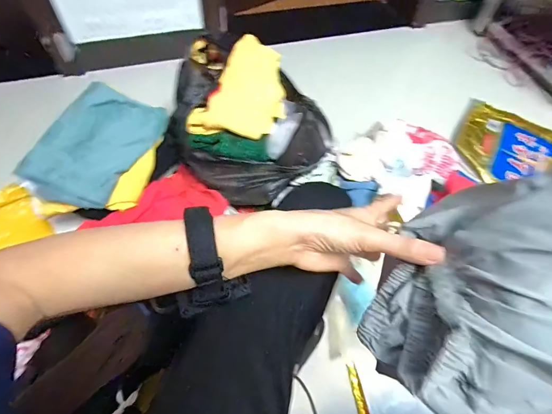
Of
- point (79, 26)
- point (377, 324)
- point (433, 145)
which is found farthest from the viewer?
point (79, 26)

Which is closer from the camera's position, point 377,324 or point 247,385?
point 377,324

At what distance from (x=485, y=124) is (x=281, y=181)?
2.825 feet

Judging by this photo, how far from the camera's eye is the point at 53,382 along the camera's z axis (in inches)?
19.70

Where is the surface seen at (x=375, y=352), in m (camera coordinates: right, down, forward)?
(0.085, 0.124, 0.278)

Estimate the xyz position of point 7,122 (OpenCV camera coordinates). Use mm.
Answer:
(-892, -281, 1084)

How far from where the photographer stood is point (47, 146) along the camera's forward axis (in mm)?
620

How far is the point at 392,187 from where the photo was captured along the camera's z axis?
32.02 inches

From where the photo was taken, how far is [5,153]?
124.0cm

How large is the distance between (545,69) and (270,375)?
150.1cm

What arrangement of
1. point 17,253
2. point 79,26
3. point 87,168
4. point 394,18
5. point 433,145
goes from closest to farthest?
point 17,253
point 87,168
point 433,145
point 79,26
point 394,18

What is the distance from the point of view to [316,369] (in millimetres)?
672

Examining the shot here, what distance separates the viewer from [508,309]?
208 millimetres

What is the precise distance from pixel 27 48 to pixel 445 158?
1.245m

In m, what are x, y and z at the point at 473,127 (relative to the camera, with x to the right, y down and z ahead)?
(0.692, -0.279, 1.136)

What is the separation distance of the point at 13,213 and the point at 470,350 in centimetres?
94.3

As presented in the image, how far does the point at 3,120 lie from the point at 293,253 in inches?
48.72

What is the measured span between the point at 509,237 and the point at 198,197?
1.968ft

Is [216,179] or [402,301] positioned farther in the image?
[216,179]

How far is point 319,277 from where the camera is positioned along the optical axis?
0.362 m

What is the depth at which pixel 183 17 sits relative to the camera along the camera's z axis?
110.3 centimetres

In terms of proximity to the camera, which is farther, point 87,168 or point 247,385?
point 87,168

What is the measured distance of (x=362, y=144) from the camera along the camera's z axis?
92.0cm
